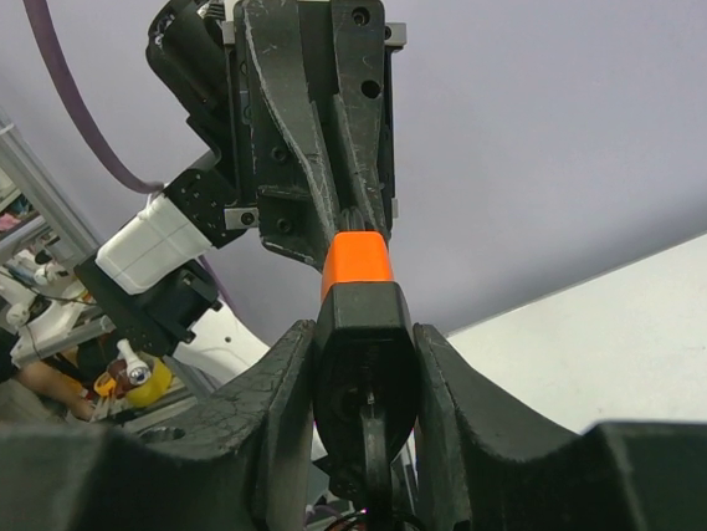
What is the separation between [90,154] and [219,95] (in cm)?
46.1

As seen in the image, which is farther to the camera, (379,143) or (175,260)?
(175,260)

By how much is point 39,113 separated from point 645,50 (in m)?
0.763

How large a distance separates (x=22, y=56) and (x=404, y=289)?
0.580 meters

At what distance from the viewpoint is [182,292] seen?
1.738 feet

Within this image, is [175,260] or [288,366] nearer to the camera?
[288,366]

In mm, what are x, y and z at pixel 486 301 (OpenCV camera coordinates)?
(219, 59, 880)

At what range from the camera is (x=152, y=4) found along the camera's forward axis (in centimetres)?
60.1

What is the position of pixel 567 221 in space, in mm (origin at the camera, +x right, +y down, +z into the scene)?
(329, -67, 816)

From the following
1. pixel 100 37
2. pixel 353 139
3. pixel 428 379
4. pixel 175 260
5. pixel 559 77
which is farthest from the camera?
pixel 559 77

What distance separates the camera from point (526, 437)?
2.84 inches

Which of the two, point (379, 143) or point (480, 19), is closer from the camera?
point (379, 143)

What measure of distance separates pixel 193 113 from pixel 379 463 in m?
0.270

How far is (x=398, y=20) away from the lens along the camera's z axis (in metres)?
0.643

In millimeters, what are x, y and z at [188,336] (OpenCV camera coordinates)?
(-163, 70, 541)

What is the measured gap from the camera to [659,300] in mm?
736

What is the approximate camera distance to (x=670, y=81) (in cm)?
71.5

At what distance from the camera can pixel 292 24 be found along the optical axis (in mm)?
211

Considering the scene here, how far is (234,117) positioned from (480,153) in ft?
1.843

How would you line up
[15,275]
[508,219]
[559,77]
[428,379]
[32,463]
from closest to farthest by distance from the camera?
[32,463], [428,379], [559,77], [508,219], [15,275]

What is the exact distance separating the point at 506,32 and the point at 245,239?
1.448 ft

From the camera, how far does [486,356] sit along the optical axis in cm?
79.0

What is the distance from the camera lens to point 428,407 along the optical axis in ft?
0.297
